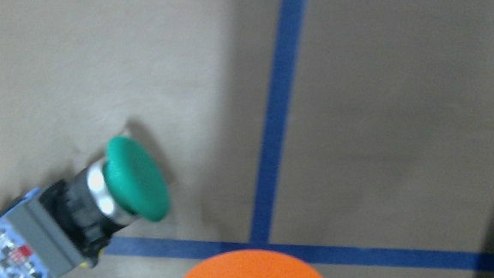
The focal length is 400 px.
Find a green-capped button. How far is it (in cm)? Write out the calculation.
Pixel: (136, 184)
Opposite edges: (108, 143), (160, 218)
Apparent size = sqrt((160 - 108)^2 + (218 - 143)^2) = 91 px
Real size ≈ 3.6 cm
Depth = focal length * real size / apparent size = 400 * 3.6 / 91 = 15.8 cm
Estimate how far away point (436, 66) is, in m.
0.17
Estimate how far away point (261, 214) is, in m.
0.19
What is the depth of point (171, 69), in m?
0.17
